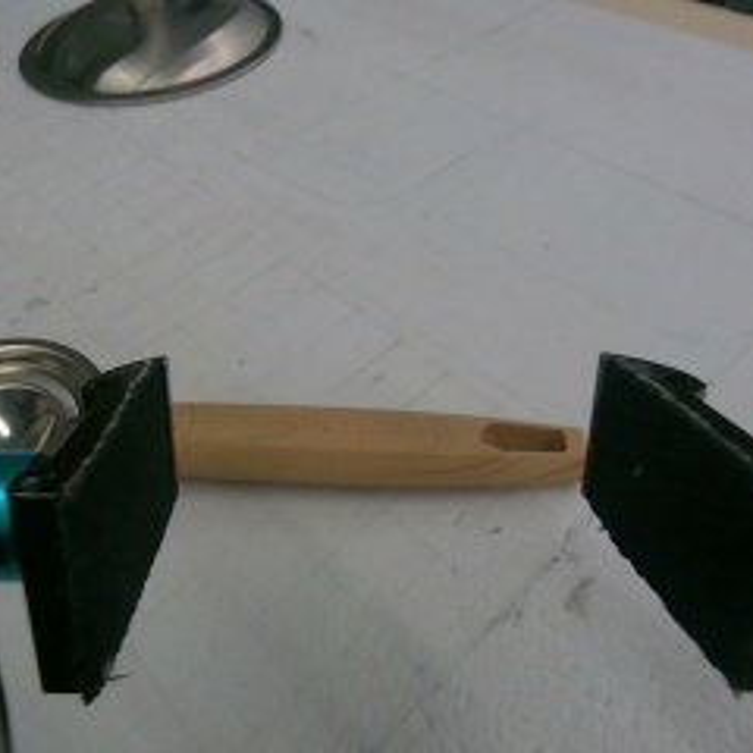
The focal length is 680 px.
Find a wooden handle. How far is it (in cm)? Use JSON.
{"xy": [243, 443], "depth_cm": 17.8}
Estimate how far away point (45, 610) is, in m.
0.068
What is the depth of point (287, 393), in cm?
21.0
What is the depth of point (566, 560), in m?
0.168
